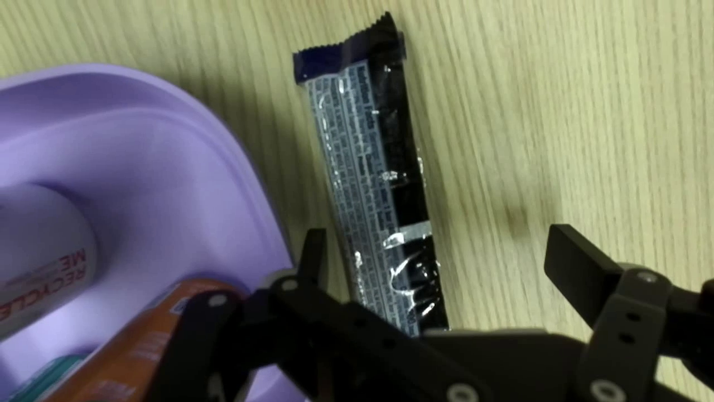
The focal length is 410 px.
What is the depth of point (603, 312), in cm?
9.1
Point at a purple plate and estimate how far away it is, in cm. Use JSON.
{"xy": [183, 162], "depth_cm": 17.8}
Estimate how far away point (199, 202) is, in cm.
18.2
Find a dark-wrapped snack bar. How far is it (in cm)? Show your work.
Pixel: (374, 183)
Endpoints: (327, 186), (422, 171)
Size in the image = sqrt((422 - 327)^2 + (186 - 171)^2) = 96 px
Physical size ≈ 3.8 cm
Distance from the camera = focal length * physical size / size in the image = 410 * 3.8 / 96 = 16.2 cm
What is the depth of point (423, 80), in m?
0.168
